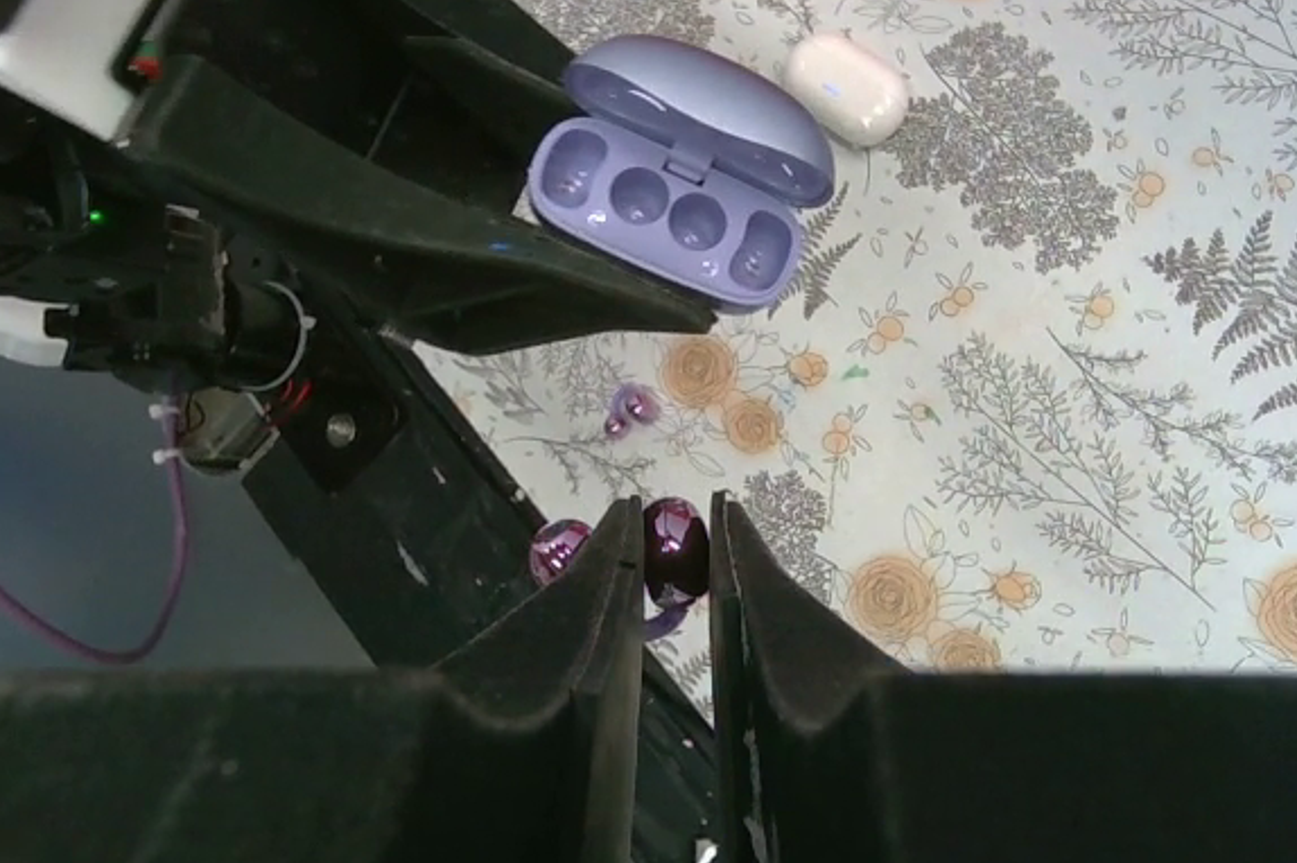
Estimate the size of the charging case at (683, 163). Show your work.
Actual size ≈ 5.2 cm
Edges: (580, 117), (793, 212)
Apparent size = √((793 − 580)² + (212 − 117)²) = 233 px
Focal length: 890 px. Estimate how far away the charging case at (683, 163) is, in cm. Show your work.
Depth = focal length × actual size ÷ apparent size = 890 × 5.2 ÷ 233 = 19.9 cm
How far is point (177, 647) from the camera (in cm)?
54.2
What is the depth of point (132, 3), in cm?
17.7
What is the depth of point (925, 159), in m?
0.433
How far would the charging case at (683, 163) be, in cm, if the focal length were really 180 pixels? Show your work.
Depth = focal length × actual size ÷ apparent size = 180 × 5.2 ÷ 233 = 4.0 cm
